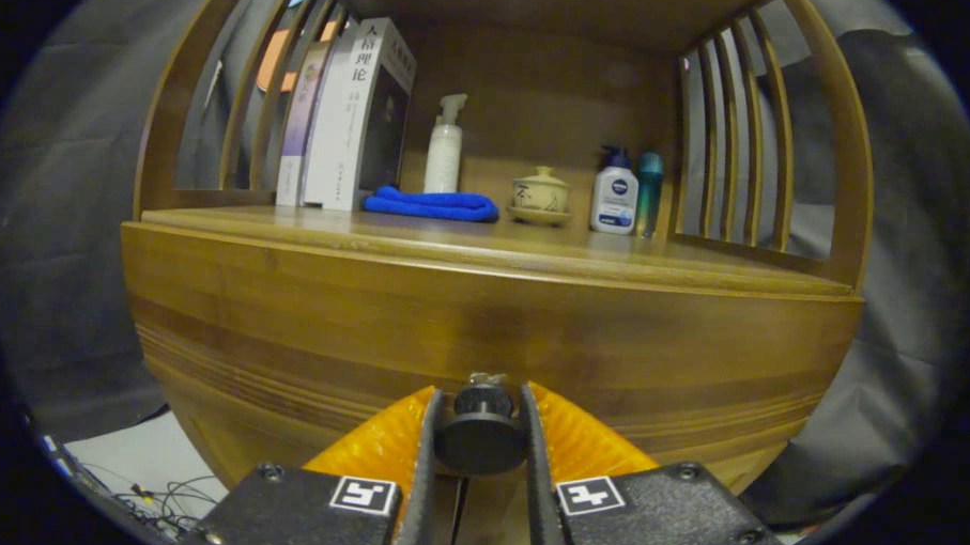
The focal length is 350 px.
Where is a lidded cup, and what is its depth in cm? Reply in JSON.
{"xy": [540, 192], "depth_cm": 40.8}
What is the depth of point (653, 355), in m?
0.140
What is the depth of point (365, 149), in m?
0.340
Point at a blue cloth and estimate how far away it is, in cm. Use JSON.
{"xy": [430, 205], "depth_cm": 34.8}
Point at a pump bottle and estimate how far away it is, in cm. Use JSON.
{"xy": [443, 144], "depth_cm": 43.2}
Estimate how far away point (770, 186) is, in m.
0.260
